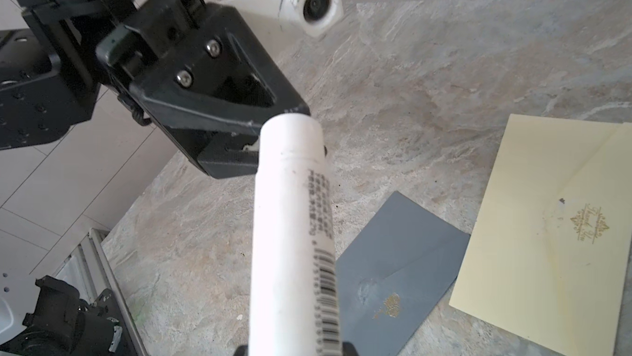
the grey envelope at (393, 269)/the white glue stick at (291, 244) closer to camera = the white glue stick
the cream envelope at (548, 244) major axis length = 22.0 centimeters
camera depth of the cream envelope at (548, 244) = 28.5 centimeters
